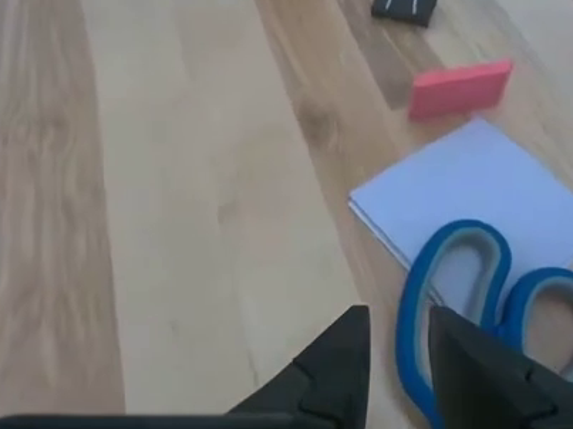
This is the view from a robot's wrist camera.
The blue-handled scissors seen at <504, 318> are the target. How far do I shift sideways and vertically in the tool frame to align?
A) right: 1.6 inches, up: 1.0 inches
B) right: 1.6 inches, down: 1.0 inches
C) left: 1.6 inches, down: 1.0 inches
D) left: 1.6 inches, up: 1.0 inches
B

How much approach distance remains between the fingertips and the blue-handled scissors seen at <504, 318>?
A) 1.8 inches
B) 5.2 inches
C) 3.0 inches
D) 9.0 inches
A

